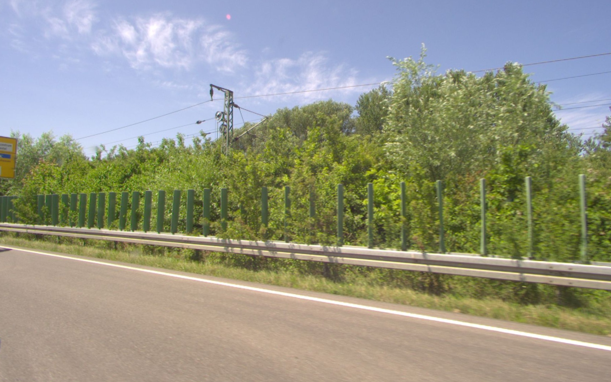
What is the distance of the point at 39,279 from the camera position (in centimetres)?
725

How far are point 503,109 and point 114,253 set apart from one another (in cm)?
1093

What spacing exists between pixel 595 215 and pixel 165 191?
1216 centimetres

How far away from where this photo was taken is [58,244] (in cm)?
1281

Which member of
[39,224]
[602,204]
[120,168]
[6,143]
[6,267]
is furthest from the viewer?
[6,143]

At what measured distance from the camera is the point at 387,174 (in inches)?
405

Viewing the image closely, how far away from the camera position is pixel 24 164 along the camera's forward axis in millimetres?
25543

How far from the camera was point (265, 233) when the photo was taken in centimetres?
785

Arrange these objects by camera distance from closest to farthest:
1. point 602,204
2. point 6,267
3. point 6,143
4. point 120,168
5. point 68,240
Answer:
1. point 602,204
2. point 6,267
3. point 68,240
4. point 120,168
5. point 6,143

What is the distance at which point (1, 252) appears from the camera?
37.5 feet

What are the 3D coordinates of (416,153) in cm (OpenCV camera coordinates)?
(279, -92, 885)

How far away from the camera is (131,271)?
8177mm

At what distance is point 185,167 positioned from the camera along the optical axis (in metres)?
12.8

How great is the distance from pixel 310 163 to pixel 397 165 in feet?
9.92

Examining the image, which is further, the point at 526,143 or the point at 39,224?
the point at 39,224

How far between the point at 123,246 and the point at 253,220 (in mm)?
5974

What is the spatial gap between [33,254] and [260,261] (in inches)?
297

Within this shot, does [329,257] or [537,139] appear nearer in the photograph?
[329,257]

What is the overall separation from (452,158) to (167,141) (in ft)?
39.9

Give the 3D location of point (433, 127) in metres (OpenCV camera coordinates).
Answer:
(3.49, -1.64, 9.55)

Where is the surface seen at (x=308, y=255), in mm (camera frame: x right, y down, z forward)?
(64, 1266, 7105)

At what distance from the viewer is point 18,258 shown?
1010 cm

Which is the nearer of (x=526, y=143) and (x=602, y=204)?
(x=602, y=204)
